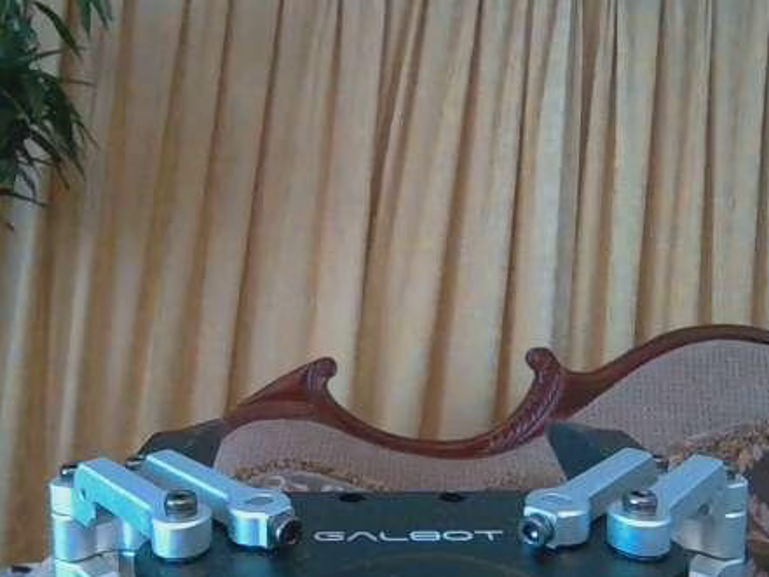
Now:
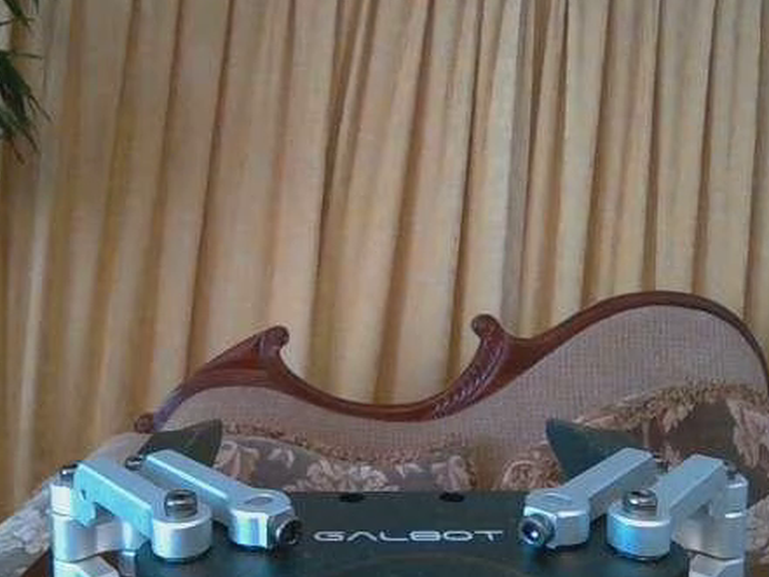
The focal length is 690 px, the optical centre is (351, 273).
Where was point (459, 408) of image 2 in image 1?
[514, 446]
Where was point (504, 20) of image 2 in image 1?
[553, 48]
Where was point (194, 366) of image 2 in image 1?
[237, 398]
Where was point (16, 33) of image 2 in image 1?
[67, 62]
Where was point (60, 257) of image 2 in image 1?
[102, 285]
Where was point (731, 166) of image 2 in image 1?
out of view
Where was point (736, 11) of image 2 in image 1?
out of view
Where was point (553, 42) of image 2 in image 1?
[602, 70]
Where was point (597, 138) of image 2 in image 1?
[649, 167]
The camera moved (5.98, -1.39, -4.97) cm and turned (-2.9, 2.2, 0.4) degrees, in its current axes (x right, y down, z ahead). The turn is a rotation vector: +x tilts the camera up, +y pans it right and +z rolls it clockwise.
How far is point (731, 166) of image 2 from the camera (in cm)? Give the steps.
In image 1: out of view, so can't triangulate
Depth by eye ~ 242.6 cm
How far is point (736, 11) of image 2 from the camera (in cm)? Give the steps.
In image 1: out of view, so can't triangulate
Depth by eye ~ 243.9 cm
